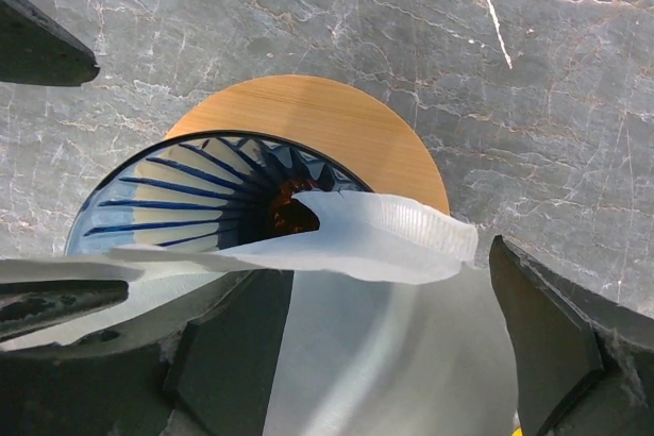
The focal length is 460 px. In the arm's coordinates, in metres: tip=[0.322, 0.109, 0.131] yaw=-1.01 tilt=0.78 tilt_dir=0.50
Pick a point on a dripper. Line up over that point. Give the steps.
Dripper: pixel (181, 196)
Spot straight below the gripper: (380, 203)
Gap right in the picture: about -0.063 m
Gap up in the picture: about 0.018 m
Picture right, in the arm's axes = (cos(yaw), sin(yaw)) = (cos(-1.01), sin(-1.01)) = (0.532, -0.847)
Picture up, in the arm's axes = (-sin(yaw), cos(yaw)) = (0.847, 0.532)
Move = gap right * picture right + gap up * picture up = -0.063 * (0.532, -0.847) + 0.018 * (0.847, 0.532) = (-0.018, 0.063) m
Goal = tip + move = (0.322, 0.109) + (-0.018, 0.063) = (0.304, 0.172) m
Length of the move = sqrt((-0.018)^2 + 0.063^2) = 0.066 m
Already lined up (within 0.02 m)? 0.066 >= 0.02, so no
